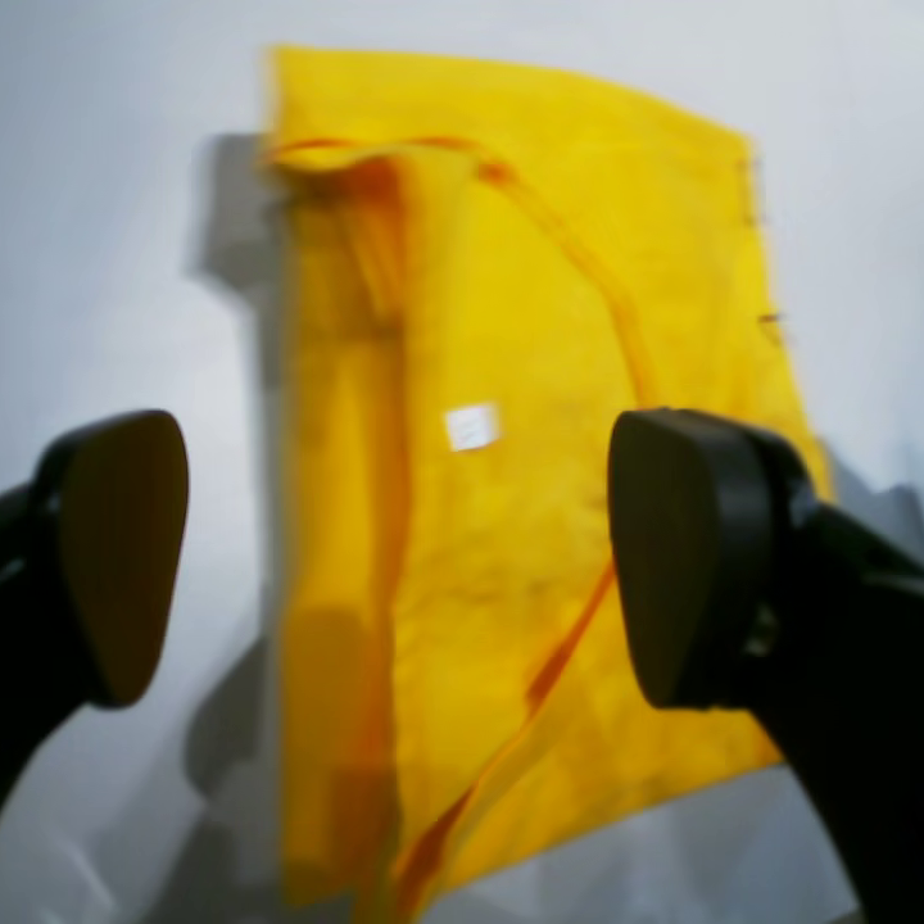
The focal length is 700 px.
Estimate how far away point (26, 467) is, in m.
0.177
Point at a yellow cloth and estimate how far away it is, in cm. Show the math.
Pixel: (530, 175)
Edge pixels: (542, 69), (558, 842)
Span in pixels = √((558 − 542)² + (842 − 69)²) = 773 px
Actual span ≈ 25.5 cm
Depth = focal length × actual span / span in pixels = 700 × 25.5 / 773 = 23.1 cm
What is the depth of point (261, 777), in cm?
18.7
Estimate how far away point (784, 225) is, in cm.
28.9
